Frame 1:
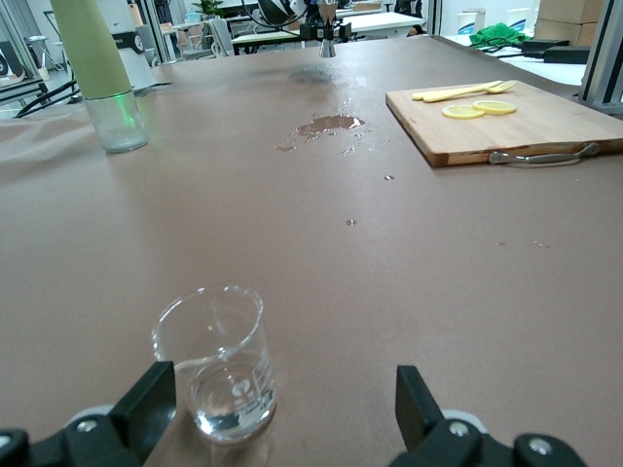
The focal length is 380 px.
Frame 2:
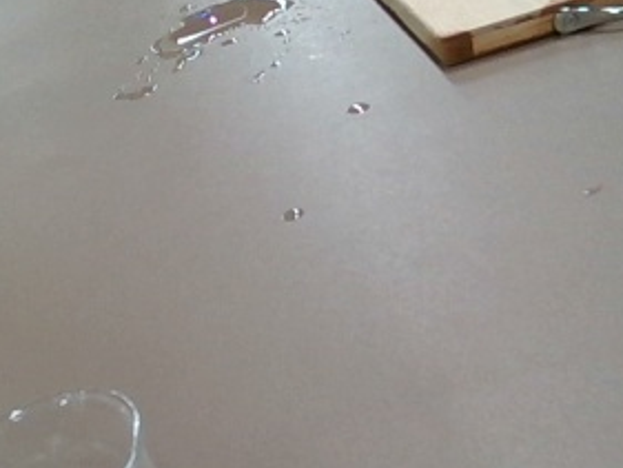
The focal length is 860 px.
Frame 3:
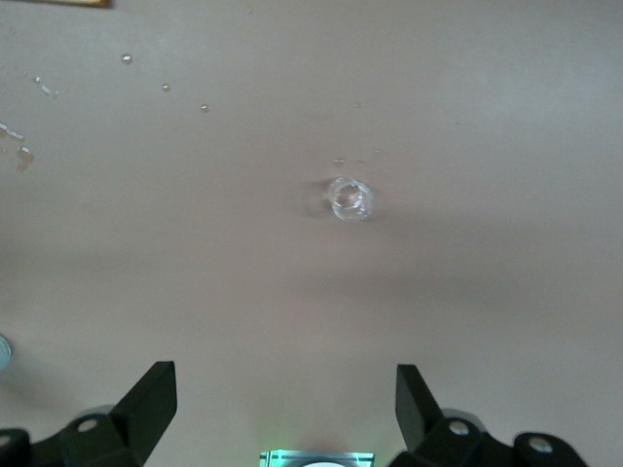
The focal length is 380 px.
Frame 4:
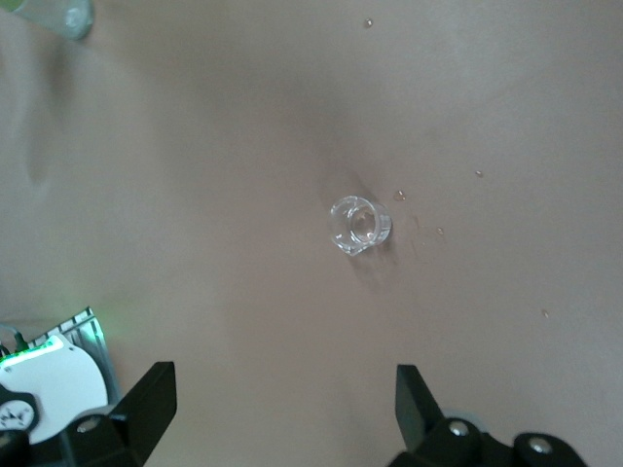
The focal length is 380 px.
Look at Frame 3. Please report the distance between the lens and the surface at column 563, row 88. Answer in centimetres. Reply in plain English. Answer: About 48.3 cm.
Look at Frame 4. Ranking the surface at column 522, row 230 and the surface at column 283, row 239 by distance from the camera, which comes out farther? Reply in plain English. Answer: The surface at column 283, row 239 is more distant.
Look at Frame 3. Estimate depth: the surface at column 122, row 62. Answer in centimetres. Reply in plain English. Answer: Roughly 43.7 cm.
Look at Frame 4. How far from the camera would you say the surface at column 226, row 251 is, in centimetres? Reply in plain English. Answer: Its depth is about 46.0 cm.
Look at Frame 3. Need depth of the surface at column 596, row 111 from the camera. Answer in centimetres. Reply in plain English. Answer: It's about 49.5 cm away.
